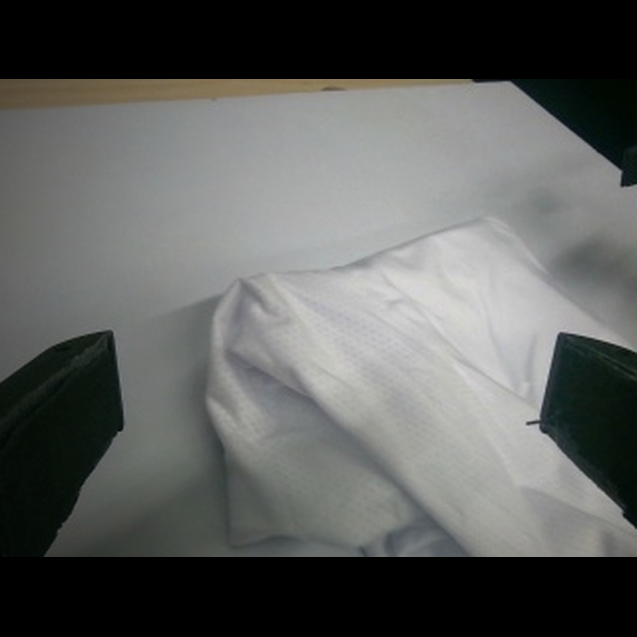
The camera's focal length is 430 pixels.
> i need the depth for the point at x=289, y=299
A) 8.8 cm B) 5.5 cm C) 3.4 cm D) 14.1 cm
D) 14.1 cm
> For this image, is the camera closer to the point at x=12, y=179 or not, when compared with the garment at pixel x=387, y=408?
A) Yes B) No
B) No
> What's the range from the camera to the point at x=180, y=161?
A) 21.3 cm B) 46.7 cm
A) 21.3 cm
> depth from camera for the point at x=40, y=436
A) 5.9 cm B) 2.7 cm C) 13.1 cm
A) 5.9 cm
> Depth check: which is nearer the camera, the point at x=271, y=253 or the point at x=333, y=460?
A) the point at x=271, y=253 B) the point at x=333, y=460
B) the point at x=333, y=460
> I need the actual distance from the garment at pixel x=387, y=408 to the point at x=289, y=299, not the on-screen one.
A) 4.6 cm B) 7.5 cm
A) 4.6 cm
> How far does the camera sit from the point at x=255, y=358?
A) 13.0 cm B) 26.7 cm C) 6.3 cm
A) 13.0 cm
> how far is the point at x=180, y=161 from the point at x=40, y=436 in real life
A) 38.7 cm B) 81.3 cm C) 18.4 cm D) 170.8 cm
C) 18.4 cm
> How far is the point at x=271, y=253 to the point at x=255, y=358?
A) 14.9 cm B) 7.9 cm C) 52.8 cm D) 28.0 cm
B) 7.9 cm
